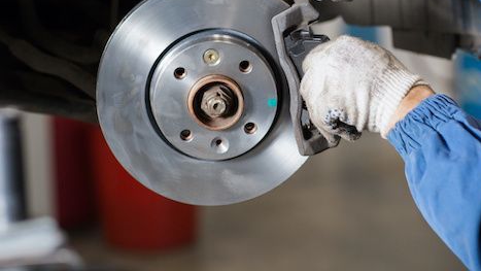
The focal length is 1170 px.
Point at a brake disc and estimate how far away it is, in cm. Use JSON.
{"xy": [200, 94], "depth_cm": 139.6}
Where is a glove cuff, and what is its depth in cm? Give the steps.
Position in the image: (391, 96)
Edges: (373, 130), (405, 70)
Size in the image = √((405 − 373)² + (130 − 70)²) = 68 px
Real size ≈ 8.0 cm
Depth = focal length × real size ÷ size in the image = 1170 × 8.0 ÷ 68 = 137.6 cm
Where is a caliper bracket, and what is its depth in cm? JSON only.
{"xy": [293, 68], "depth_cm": 139.8}
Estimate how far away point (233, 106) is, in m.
1.401
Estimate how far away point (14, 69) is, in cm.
173.5
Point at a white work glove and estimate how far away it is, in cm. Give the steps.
Position in the image: (353, 88)
Edges: (301, 93), (424, 82)
Size in the image = √((424 − 301)² + (93 − 82)²) = 123 px
Real size ≈ 14.7 cm
Depth = focal length × real size ÷ size in the image = 1170 × 14.7 ÷ 123 = 139.8 cm
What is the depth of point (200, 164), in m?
1.437
